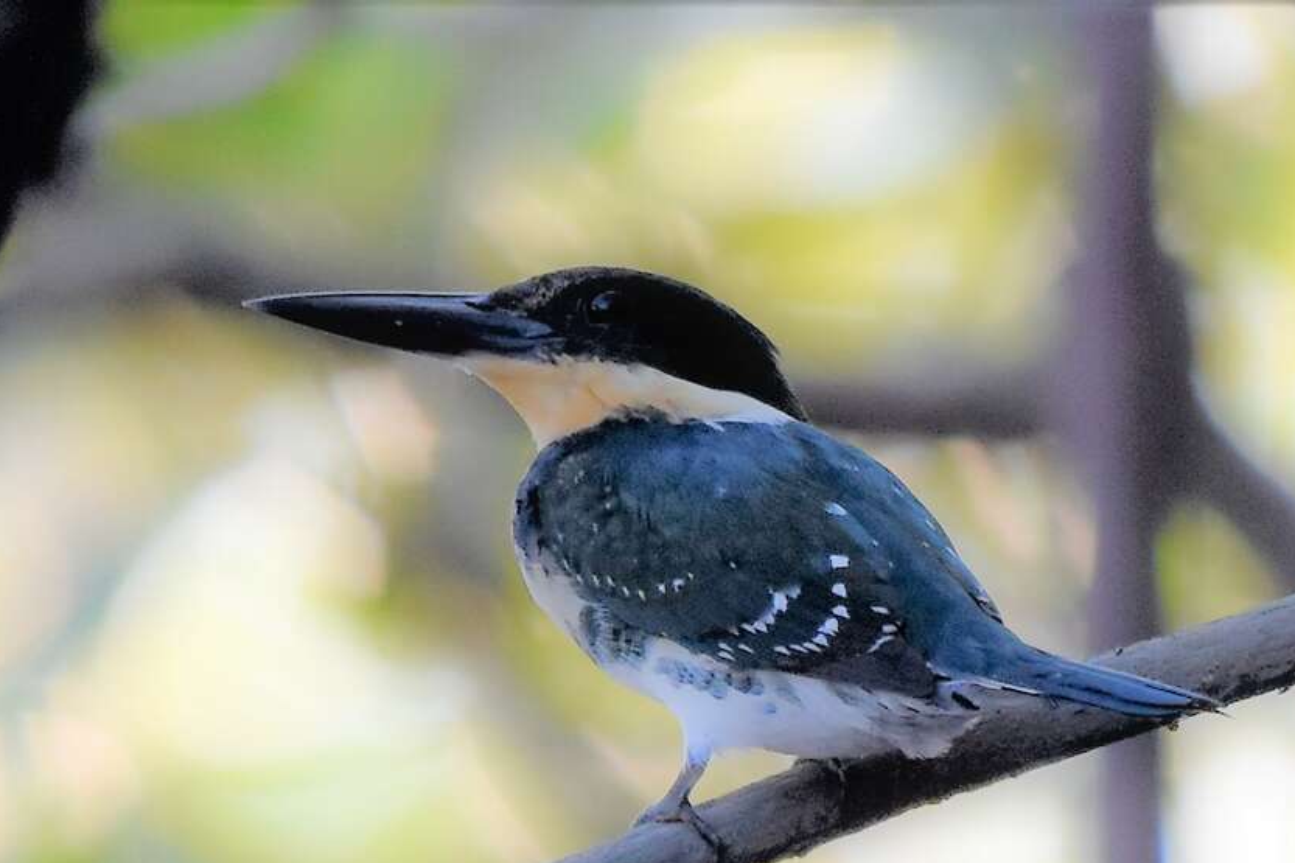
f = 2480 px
Query: distance camera the bird at [723, 529]
Result: Roughly 39.9 centimetres.
Query: what is distance between the bird at [723, 529] and the spot at pixel [78, 751]
Result: My estimate is 13.6 centimetres.
Query: camera to the spot at pixel [78, 751] distance pls
Result: It's about 45.5 centimetres away.
Query: Depth to the spot at pixel [1141, 352], please.
Result: 47.7 centimetres or so.
Query: Quick one: depth of the spot at pixel [1096, 190]?
Result: Its depth is about 48.8 centimetres.
Query: Measure the straight-line distance from the spot at pixel [1143, 607] to the spot at pixel [1141, 352].
Result: I get 5.1 centimetres.
Query: Depth to the spot at pixel [1143, 607], please.
Result: The depth is 46.3 centimetres.
